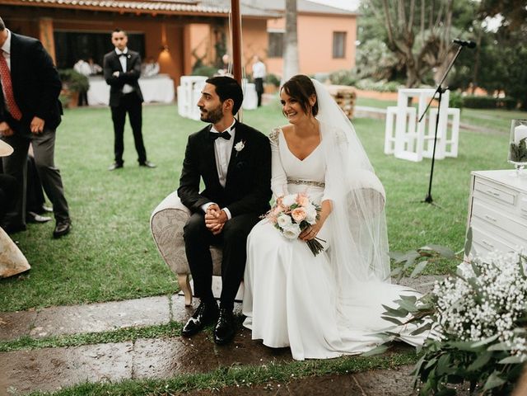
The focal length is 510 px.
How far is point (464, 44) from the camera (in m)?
5.699
